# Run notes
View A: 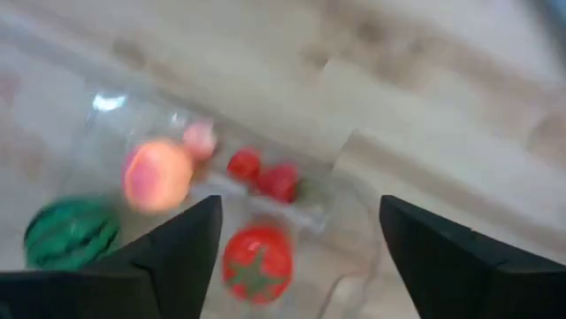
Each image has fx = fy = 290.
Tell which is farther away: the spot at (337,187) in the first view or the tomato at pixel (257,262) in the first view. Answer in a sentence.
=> The spot at (337,187) in the first view, it's more distant.
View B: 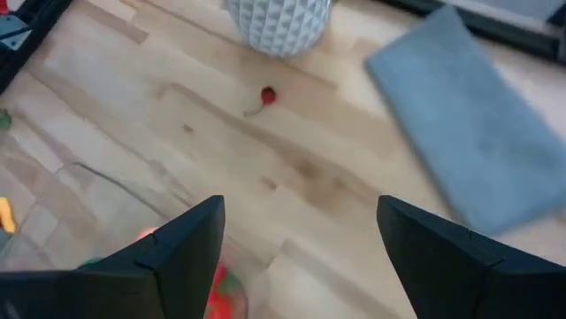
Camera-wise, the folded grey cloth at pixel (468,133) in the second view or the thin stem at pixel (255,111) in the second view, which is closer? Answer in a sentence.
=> The folded grey cloth is nearer.
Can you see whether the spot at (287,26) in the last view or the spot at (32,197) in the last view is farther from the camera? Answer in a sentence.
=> That's the spot at (32,197) in the last view.
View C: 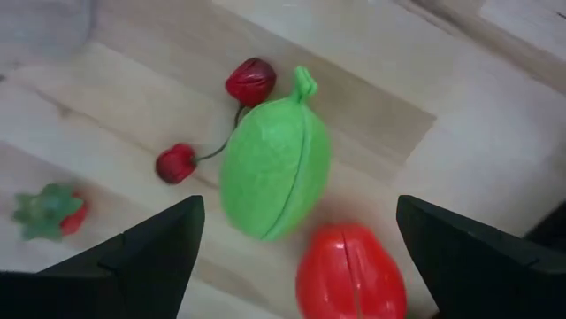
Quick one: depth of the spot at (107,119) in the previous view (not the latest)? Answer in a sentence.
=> That's 440 millimeters.
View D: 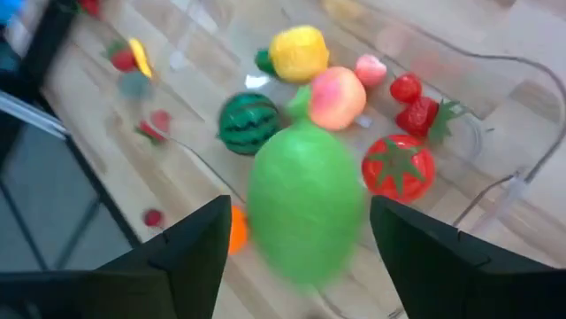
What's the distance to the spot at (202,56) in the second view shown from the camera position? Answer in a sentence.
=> It's 426 millimeters away.
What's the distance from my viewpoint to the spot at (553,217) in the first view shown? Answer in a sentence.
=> I'd estimate 228 millimeters.
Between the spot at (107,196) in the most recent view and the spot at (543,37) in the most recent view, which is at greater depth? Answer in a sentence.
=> My answer is the spot at (107,196) in the most recent view.
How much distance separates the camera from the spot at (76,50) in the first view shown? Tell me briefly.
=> 256 millimeters from the camera.
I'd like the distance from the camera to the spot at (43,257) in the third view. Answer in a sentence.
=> I'd say 231 millimeters.
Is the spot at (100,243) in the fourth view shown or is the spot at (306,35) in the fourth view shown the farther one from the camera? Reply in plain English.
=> The spot at (100,243) in the fourth view shown, I'd say.
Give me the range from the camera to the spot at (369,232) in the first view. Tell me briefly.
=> Approximately 241 millimeters.
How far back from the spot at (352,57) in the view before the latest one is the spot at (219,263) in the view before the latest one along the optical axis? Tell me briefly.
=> Close to 69 millimeters.
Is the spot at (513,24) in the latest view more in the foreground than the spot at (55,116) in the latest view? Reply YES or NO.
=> YES
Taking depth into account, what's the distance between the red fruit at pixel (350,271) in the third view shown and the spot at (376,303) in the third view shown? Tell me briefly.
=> Roughly 18 millimeters.
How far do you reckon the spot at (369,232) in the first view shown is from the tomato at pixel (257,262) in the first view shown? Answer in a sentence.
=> It's about 100 millimeters.
